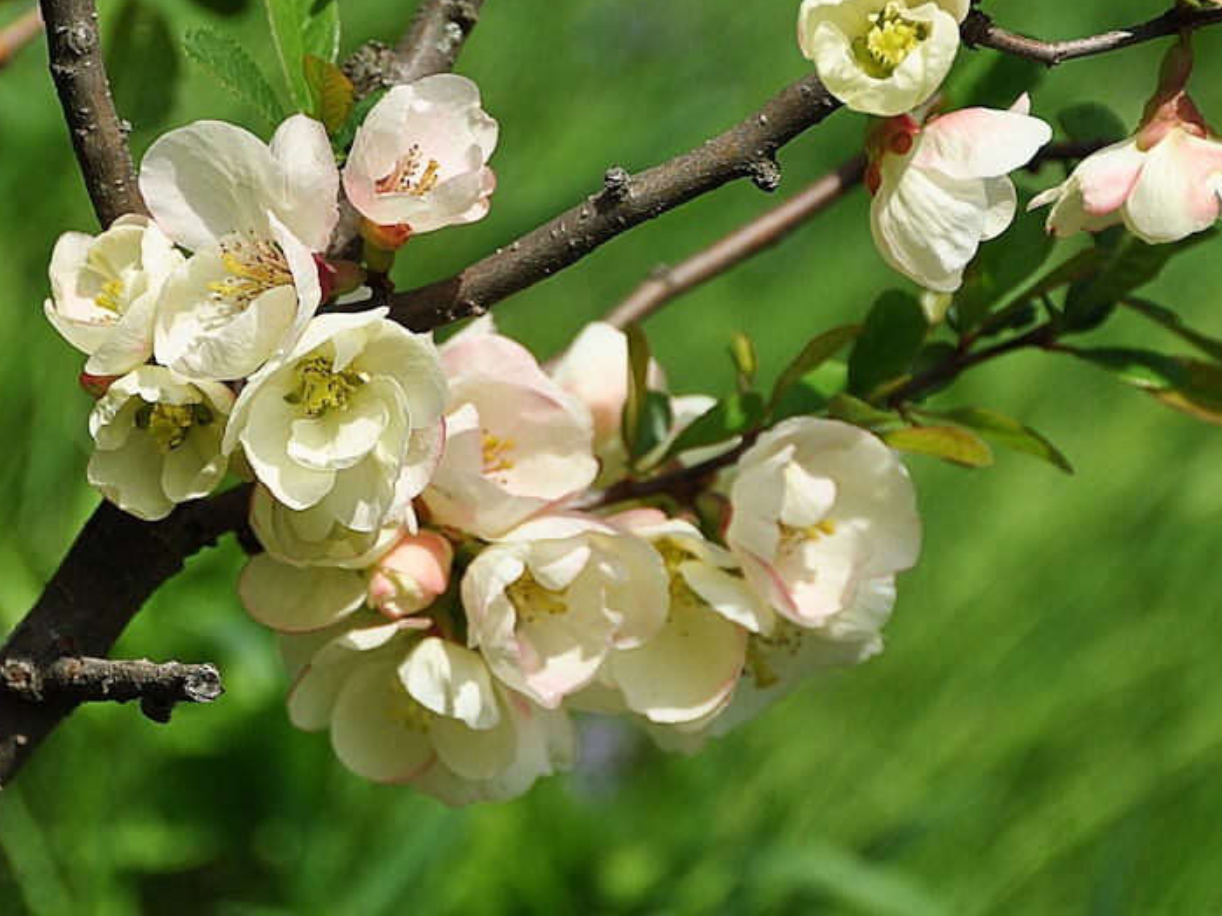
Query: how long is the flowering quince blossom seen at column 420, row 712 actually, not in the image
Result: about 0.052 metres
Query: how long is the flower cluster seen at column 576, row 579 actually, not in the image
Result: about 0.105 metres
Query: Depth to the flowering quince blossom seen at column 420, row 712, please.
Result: about 0.460 metres
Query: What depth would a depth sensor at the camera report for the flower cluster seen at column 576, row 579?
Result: about 0.440 metres
